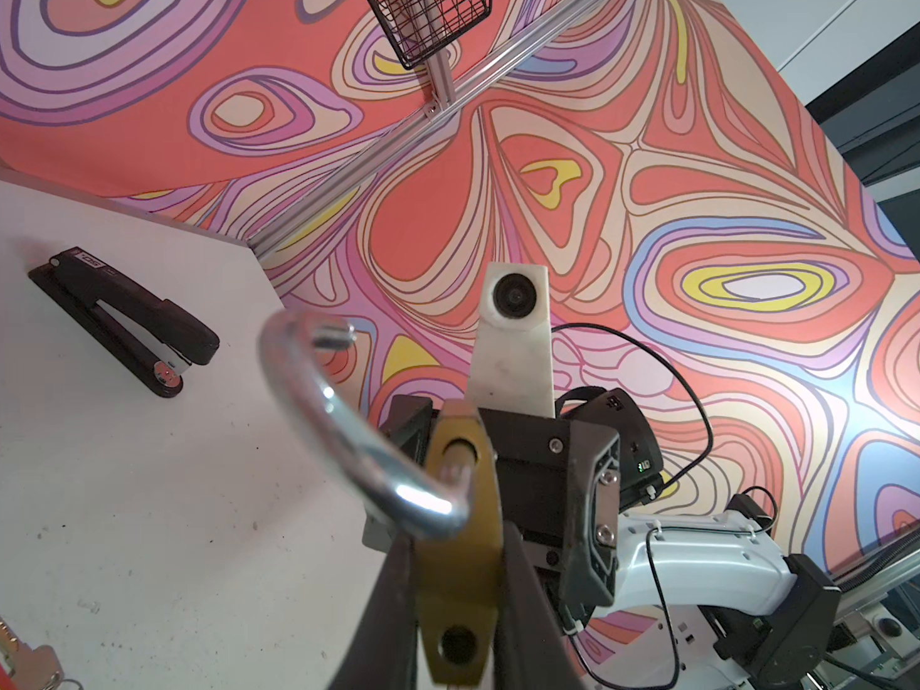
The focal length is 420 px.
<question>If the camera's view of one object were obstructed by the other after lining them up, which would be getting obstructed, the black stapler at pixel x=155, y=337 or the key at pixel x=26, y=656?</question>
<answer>The black stapler</answer>
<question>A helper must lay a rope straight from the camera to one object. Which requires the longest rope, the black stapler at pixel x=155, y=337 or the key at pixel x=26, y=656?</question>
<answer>The black stapler</answer>
